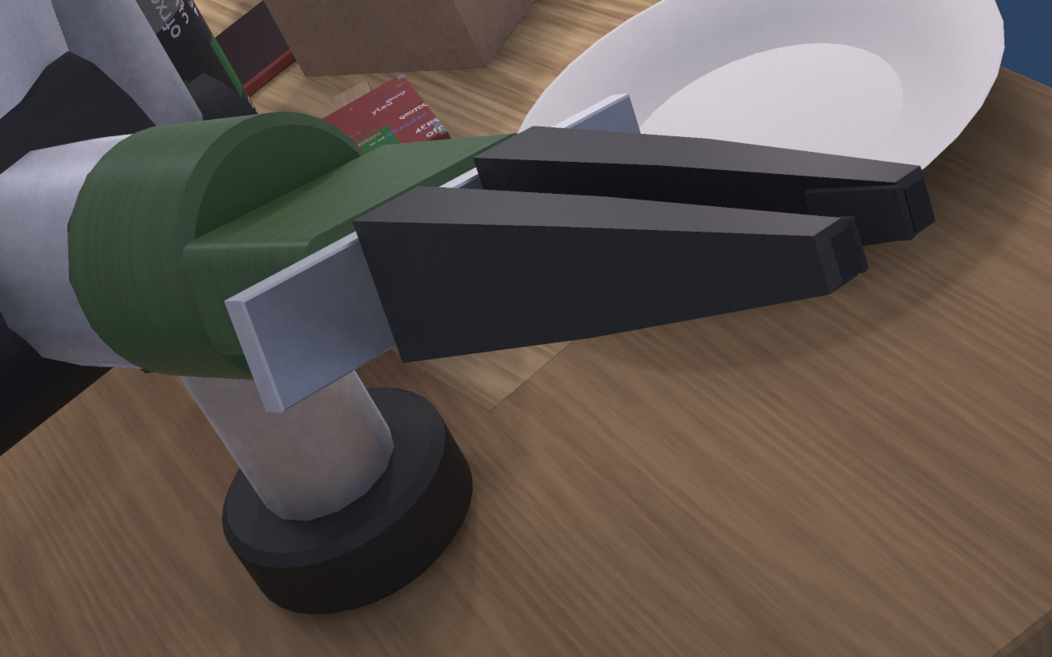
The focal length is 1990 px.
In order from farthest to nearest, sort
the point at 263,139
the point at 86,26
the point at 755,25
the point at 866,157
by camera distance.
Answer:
1. the point at 755,25
2. the point at 866,157
3. the point at 86,26
4. the point at 263,139

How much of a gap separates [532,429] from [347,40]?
35.0 cm

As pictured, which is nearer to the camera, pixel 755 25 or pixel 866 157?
pixel 866 157

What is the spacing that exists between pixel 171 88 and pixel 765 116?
1.072 ft

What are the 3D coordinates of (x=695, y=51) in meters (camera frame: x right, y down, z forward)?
(0.081, -0.133, 0.952)

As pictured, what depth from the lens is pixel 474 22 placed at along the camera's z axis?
102.9 cm

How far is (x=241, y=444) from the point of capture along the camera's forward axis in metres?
0.736

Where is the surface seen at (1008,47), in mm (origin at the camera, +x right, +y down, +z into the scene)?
(565, -329, 2332)

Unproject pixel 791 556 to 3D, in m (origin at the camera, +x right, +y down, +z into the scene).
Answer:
(0.092, 0.079, 0.693)

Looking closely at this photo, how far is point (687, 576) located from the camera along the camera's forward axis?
0.705 meters

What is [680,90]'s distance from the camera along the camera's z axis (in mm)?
941

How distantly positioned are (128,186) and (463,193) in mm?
99

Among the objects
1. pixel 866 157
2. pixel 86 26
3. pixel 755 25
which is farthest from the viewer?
pixel 755 25

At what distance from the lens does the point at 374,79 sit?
107.8 centimetres

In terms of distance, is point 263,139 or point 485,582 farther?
point 485,582

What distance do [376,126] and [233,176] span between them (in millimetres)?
456

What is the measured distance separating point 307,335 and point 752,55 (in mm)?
610

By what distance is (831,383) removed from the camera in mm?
752

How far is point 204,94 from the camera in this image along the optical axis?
0.687 metres

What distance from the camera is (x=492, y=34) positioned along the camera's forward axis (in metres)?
1.042

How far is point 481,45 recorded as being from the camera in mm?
1035

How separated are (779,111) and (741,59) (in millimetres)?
55

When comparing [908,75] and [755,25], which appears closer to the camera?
[908,75]
